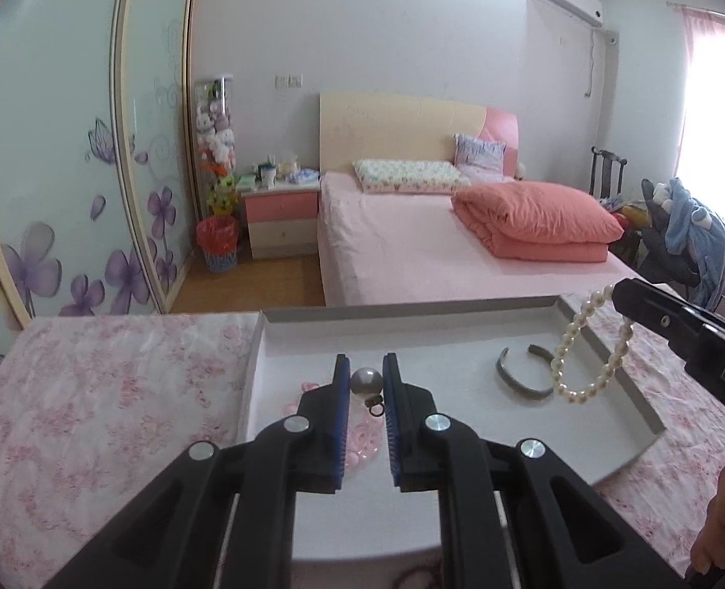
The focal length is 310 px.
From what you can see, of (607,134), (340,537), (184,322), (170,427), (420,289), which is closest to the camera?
(340,537)

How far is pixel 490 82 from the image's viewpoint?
1754 mm

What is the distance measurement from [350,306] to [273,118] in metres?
1.922

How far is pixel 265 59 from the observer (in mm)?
1481

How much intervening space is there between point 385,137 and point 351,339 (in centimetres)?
189.7

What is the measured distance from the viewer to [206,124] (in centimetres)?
147.3

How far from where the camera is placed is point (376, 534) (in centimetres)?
14.7

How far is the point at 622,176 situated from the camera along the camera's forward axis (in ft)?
6.051

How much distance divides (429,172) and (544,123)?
1334 mm

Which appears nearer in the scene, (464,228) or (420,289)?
(420,289)

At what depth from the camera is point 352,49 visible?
5.041ft

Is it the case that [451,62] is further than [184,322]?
Yes

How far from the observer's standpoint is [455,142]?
190.1 cm

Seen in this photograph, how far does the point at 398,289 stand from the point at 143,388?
0.767 metres

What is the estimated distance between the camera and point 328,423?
7.8cm

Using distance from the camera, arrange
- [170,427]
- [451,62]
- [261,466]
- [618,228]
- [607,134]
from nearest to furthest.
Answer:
[261,466], [170,427], [618,228], [451,62], [607,134]

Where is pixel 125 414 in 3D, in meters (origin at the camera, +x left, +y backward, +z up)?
(0.201, -0.193, -0.103)

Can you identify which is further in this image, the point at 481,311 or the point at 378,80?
the point at 378,80

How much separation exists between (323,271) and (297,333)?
47.67 inches

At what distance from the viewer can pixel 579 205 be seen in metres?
1.055

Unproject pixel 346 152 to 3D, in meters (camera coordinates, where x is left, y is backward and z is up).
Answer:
(0.105, -1.861, 0.911)

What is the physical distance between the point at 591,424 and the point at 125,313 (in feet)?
4.822

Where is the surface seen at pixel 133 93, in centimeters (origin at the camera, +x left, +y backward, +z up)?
(103.0, -87.8, 88.6)
